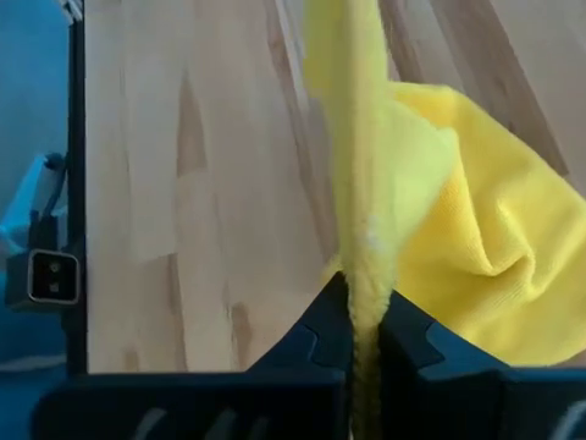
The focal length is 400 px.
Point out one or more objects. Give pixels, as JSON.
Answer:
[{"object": "cloth", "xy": [484, 256]}]

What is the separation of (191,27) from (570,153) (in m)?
0.370

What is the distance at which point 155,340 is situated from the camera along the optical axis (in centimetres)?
32.9

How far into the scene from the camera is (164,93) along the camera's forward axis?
0.403 metres

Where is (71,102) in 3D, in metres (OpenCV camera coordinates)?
(-0.240, -0.128, 0.443)

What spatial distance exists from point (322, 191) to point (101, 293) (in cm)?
21.6

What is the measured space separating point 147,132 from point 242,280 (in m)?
0.185

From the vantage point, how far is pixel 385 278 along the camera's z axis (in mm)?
88

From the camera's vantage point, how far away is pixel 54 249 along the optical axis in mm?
367

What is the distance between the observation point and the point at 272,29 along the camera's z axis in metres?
0.381

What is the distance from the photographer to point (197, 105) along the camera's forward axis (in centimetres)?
38.5

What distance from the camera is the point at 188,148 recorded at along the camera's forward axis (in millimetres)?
373

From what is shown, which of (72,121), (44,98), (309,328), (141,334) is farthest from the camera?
(44,98)

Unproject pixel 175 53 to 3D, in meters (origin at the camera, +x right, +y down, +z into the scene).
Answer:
(-0.120, -0.171, 0.414)

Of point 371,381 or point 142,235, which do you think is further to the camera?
point 142,235

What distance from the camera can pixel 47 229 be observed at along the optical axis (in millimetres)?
372

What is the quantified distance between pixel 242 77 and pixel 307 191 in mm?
136
